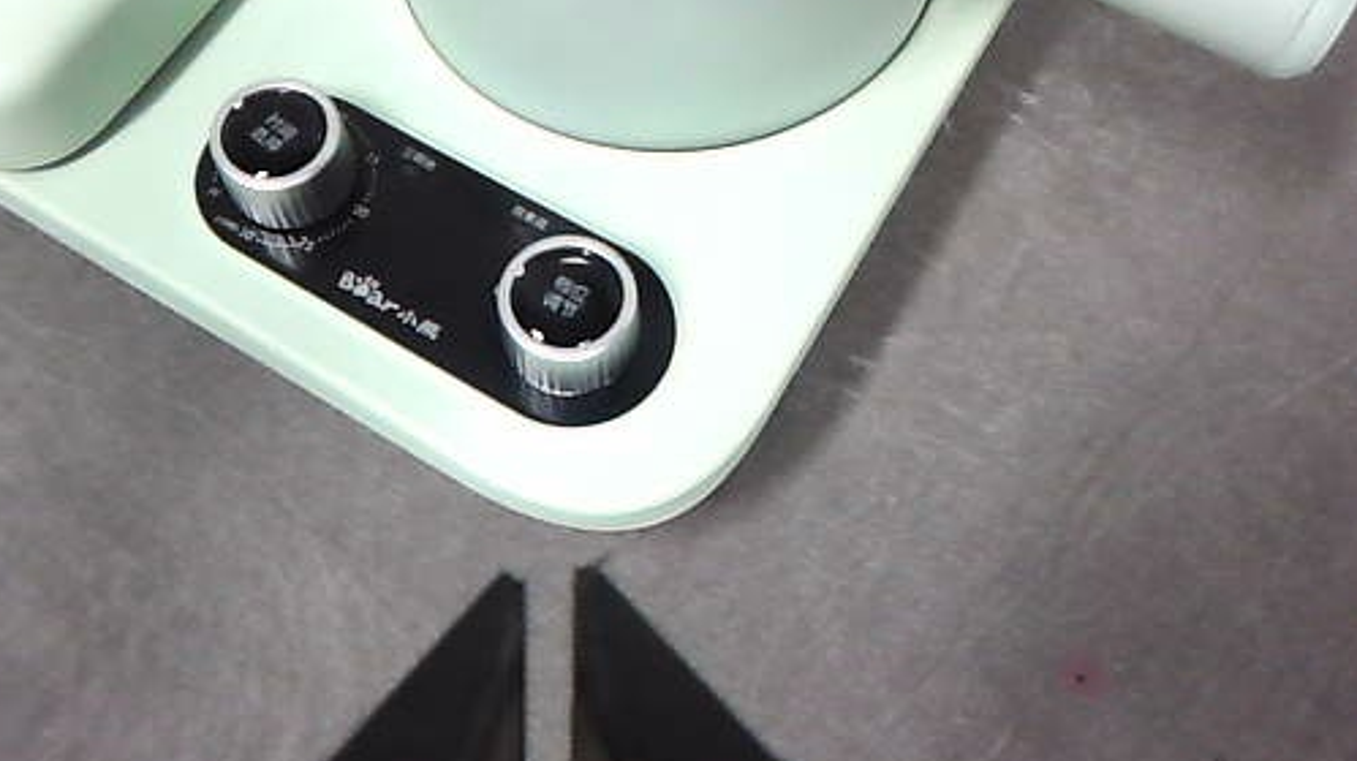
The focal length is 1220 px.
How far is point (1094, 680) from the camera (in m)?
0.313
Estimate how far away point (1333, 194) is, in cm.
36.6
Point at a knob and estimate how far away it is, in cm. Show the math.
Pixel: (567, 294)
Endpoints: (567, 237), (567, 395)
Size in the image = 395 − 237 = 158 px
True size ≈ 3.7 cm
Depth = focal length × true size ÷ size in the image = 1220 × 3.7 ÷ 158 = 28.6 cm
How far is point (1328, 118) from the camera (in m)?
0.377
